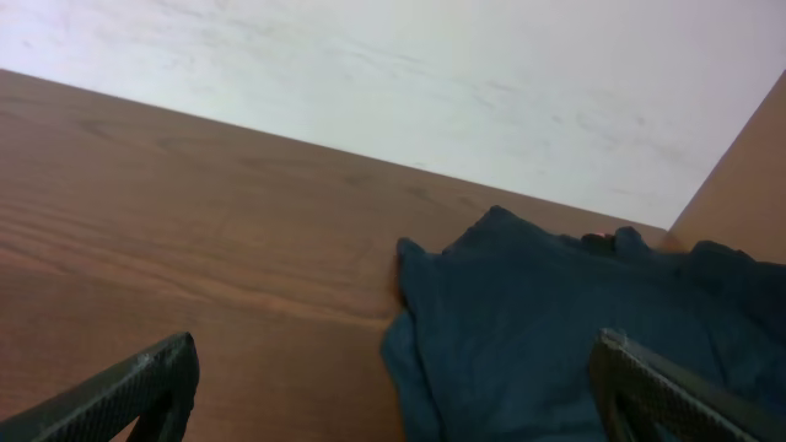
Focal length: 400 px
Q: Should you shift left or right to be lined up with the dark cloth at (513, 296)?
A: right
Q: From the fingertips, how far forward (along the gripper axis) is the dark cloth? In cm, please.
A: 19
